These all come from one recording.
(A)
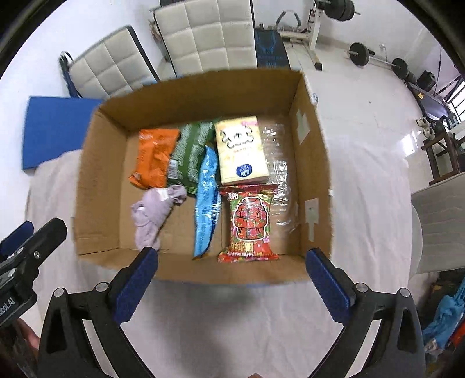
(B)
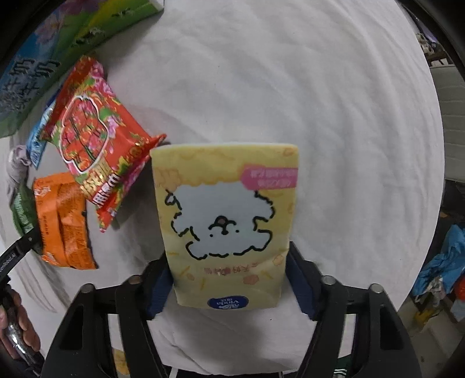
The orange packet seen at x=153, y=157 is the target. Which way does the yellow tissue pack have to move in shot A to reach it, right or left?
Left

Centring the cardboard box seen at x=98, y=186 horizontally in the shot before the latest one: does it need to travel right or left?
Right

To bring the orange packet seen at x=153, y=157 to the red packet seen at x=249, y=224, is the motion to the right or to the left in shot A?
Right

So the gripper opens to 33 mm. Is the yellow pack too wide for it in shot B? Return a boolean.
True

